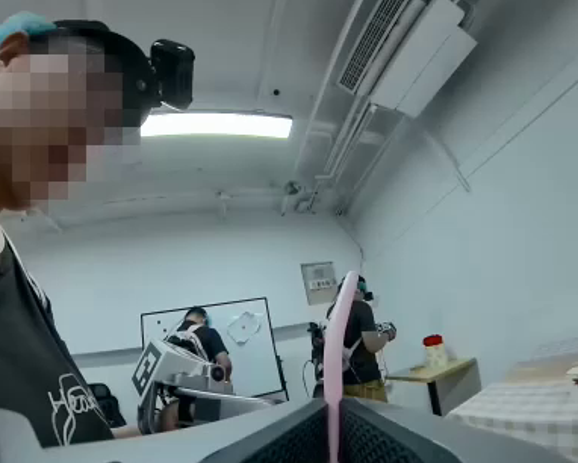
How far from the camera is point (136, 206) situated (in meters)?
2.827

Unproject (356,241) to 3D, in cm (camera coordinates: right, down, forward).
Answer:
(97.8, 12.4, 327.2)

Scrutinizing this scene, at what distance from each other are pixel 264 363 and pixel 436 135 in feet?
8.735

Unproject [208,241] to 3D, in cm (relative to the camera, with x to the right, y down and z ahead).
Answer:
(-102.5, 10.1, 292.8)

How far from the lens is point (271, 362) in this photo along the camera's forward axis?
1867 millimetres

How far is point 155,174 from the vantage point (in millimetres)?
2727

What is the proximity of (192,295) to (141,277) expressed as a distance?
0.689 meters

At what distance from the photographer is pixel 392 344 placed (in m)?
2.406

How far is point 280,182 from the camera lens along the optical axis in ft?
9.952

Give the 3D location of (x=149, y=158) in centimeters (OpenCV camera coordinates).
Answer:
(-159.2, -87.7, 254.4)

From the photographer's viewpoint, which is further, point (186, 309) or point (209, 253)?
point (209, 253)

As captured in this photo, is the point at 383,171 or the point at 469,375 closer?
the point at 469,375

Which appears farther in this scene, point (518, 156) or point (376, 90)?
point (376, 90)

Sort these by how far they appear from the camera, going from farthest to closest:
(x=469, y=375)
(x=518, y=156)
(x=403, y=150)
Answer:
(x=403, y=150) > (x=469, y=375) > (x=518, y=156)

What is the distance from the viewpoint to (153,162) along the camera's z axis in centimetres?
260.8

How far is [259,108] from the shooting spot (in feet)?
7.543

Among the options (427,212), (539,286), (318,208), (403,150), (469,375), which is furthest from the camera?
(318,208)

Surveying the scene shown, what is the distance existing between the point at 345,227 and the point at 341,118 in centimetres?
154.1

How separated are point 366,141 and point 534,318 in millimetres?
2404

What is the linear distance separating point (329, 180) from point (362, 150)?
0.567 metres

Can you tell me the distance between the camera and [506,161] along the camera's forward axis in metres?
1.213

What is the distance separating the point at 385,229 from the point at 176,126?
233.8 cm

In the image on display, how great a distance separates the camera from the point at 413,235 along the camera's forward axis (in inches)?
84.72
